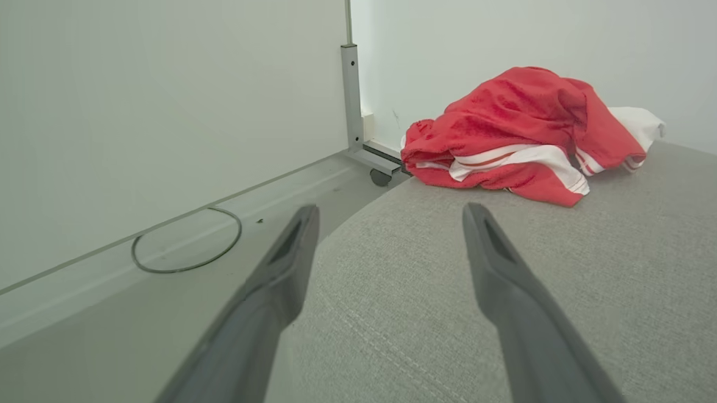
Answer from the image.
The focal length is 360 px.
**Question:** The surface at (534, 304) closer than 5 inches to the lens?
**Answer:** yes

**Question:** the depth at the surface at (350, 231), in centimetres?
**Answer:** Depth: 35.5 centimetres.

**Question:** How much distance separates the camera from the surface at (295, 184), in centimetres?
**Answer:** The camera is 102.6 centimetres from the surface at (295, 184).

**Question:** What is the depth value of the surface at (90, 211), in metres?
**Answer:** About 0.660 metres from the camera.

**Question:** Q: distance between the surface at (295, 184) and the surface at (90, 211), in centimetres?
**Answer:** The distance is about 47.9 centimetres.

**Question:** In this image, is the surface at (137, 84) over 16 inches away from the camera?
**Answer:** yes

